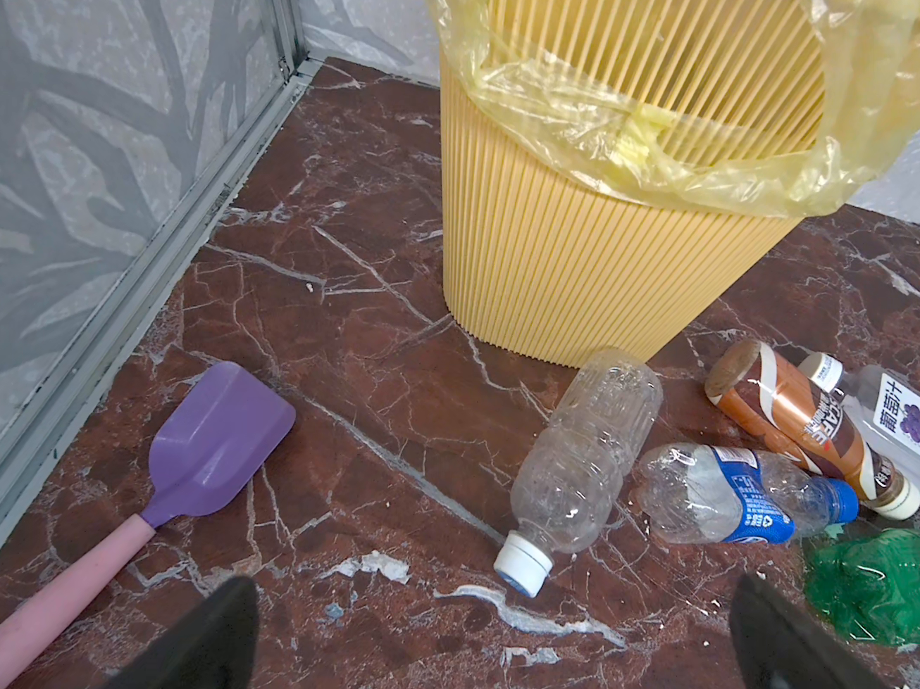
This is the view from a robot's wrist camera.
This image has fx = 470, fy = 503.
Question: Which way would a fan aimed from the crushed green bottle located at (902, 588) at the blue-labelled bottle located at (740, 496) push the air, left or right as seen by the camera?
Answer: left

Question: From this camera angle, which side of the purple spatula located at (207, 448) should you avoid searching to find the crushed green bottle located at (902, 588): left or right?
Answer: left

Question: Relative to the blue-labelled bottle located at (740, 496), does the gripper go toward or away from it when sliding slightly right in the camera's view?
Answer: toward

Question: In OpenGL-style texture coordinates with v = 0 at the bottom of the image, which has the smaller v, the brown-labelled bottle located at (800, 419) or the crushed green bottle located at (902, 588)?
Answer: the crushed green bottle

Question: A person stands in front of the camera, facing it. Which of their hands, right or left, is farther from the brown-labelled bottle located at (800, 419)?
Answer: right

Question: Suppose the brown-labelled bottle located at (800, 419) gets nudged to the right in the picture; would it end up more centred?
Answer: no

